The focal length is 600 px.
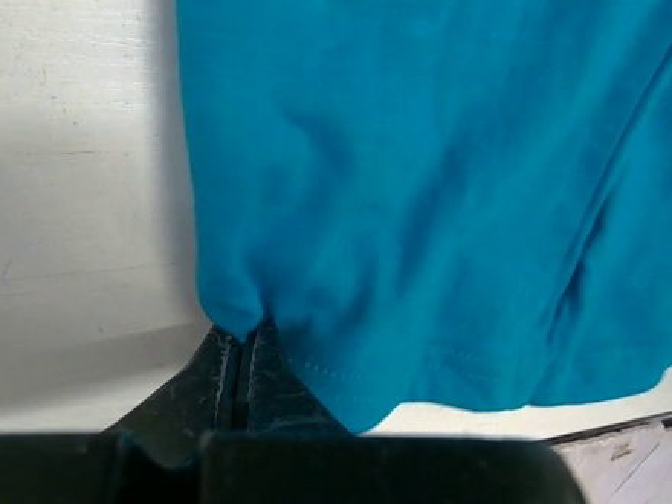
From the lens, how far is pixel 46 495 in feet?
0.102

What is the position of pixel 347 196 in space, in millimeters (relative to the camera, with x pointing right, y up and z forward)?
(2, 13, 139)

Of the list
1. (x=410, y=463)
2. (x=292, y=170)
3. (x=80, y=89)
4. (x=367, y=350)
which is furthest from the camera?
(x=367, y=350)

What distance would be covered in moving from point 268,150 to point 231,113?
12mm

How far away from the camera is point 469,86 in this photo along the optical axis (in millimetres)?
138

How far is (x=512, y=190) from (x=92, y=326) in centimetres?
10.7

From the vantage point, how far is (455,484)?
0.110ft

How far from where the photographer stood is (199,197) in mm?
126

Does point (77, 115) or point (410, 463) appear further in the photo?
point (77, 115)

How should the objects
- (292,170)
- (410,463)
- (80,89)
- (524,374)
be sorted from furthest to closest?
1. (524,374)
2. (292,170)
3. (80,89)
4. (410,463)

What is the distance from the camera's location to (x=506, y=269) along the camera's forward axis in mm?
166

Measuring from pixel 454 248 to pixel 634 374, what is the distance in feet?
0.332

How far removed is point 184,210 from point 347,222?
0.125 ft

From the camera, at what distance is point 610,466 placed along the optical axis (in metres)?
0.258

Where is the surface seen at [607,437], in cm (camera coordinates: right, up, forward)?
(10.6, -7.3, 24.6)

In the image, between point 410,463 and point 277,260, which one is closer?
point 410,463

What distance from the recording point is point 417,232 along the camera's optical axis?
0.492ft

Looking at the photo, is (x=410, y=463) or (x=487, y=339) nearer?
(x=410, y=463)

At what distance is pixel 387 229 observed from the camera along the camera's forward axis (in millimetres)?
147

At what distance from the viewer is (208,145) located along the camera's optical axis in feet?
0.397

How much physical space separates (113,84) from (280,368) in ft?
0.201

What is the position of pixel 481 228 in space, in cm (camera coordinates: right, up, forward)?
(3.6, 0.6, 15.7)

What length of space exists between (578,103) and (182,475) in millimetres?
133
